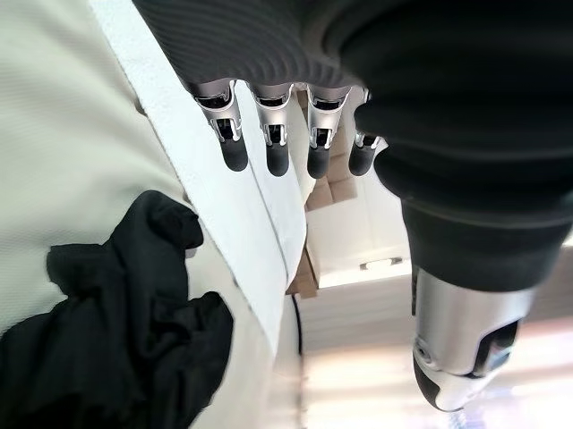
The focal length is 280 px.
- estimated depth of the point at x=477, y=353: 73mm
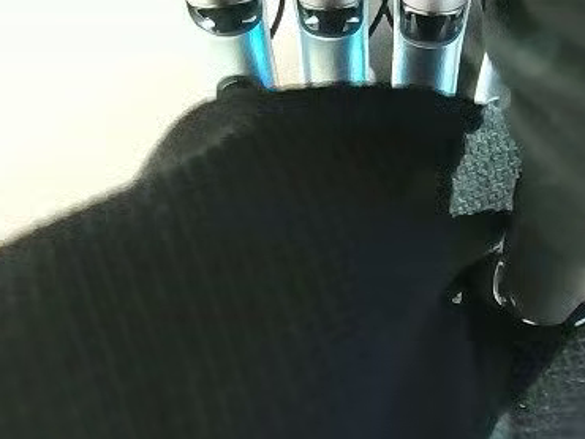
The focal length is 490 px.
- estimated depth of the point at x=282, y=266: 70mm
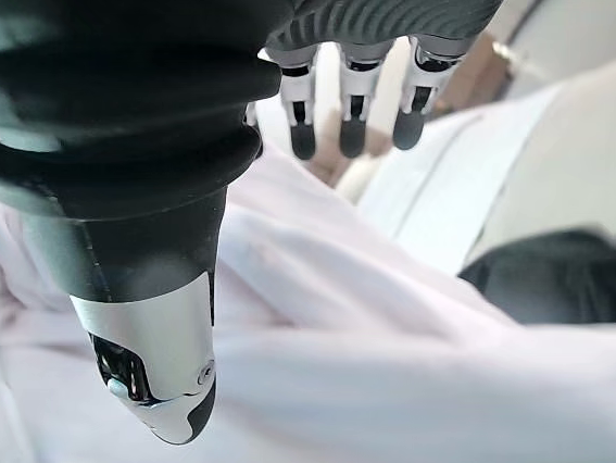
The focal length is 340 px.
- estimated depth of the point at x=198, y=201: 61mm
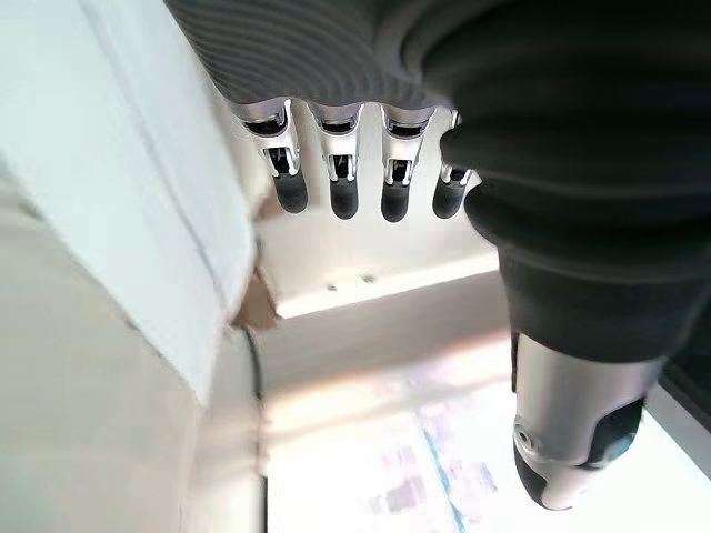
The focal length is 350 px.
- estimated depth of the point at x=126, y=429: 528mm
